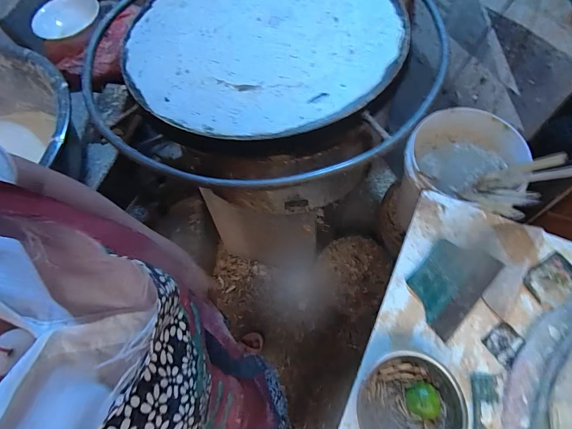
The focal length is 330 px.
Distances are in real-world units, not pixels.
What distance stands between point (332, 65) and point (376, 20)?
0.180 metres

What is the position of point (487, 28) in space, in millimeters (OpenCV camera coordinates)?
(525, -485, 807)

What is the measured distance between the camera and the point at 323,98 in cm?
64.7

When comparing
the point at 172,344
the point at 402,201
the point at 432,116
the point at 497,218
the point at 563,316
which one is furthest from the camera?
the point at 402,201

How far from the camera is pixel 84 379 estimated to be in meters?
0.230

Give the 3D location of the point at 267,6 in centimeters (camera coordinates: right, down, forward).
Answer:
(-4.1, -50.6, 80.5)

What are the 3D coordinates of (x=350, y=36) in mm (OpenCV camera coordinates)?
(145, -395, 718)

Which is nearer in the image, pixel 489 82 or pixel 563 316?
pixel 563 316

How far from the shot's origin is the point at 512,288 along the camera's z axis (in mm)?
609

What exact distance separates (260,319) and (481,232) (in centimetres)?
93.6

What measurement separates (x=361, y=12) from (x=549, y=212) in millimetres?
959

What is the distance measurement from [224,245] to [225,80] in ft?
2.835

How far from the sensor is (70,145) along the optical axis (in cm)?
91.7

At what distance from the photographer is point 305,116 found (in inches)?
24.85

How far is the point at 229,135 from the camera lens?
2.083ft

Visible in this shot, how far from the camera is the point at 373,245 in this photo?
1.142 metres

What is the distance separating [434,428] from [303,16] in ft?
2.850

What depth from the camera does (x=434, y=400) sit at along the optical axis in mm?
529

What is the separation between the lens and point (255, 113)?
651 millimetres

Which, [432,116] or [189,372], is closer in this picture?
[189,372]

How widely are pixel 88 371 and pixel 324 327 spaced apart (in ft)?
3.730

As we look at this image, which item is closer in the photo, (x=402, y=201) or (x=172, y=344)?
(x=172, y=344)

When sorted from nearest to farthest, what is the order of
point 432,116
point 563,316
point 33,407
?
1. point 33,407
2. point 563,316
3. point 432,116
